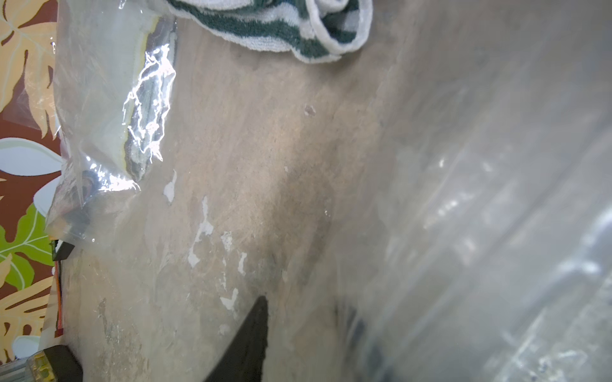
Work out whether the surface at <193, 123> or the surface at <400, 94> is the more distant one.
the surface at <193, 123>
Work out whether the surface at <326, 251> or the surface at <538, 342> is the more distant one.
the surface at <326, 251>
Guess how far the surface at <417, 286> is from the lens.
4 inches
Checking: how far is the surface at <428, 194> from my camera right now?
4 inches
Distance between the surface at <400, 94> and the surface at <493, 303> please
4 inches
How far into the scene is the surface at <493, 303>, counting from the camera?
3 inches
